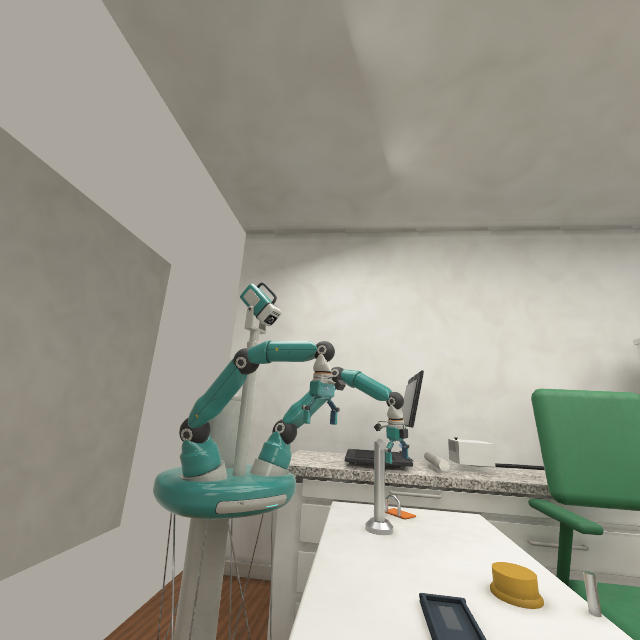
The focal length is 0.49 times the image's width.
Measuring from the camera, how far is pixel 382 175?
2.393 metres

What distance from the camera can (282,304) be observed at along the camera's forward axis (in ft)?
9.928

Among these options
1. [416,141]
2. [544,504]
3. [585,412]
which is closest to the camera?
[544,504]

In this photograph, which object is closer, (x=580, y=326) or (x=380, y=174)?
(x=380, y=174)

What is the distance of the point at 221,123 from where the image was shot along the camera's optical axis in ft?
6.669

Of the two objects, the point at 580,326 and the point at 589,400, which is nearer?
the point at 589,400

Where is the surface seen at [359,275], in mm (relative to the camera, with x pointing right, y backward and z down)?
(365, -3019, -412)

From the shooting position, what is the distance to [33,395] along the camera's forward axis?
240.0 centimetres

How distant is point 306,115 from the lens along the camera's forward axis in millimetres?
1946

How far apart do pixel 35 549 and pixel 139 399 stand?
1413mm

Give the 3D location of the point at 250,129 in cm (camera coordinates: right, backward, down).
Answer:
(-44.0, -206.4, -120.5)

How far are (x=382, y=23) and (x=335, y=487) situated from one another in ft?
7.396

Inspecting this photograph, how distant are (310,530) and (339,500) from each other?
0.682ft

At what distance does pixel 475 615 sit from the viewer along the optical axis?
62.1cm

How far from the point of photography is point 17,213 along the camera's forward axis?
2.264 m

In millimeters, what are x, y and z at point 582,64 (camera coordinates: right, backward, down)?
(1279, -1591, -1245)

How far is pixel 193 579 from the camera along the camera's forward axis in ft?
4.189

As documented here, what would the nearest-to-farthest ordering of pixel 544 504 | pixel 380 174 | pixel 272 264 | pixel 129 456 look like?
pixel 544 504 < pixel 380 174 < pixel 272 264 < pixel 129 456

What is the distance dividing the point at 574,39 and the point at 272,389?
2785 millimetres

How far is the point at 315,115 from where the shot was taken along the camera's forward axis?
1.942 m

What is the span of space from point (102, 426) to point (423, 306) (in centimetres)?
315.1

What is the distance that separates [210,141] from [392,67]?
1218 millimetres

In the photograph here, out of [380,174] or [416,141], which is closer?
[416,141]
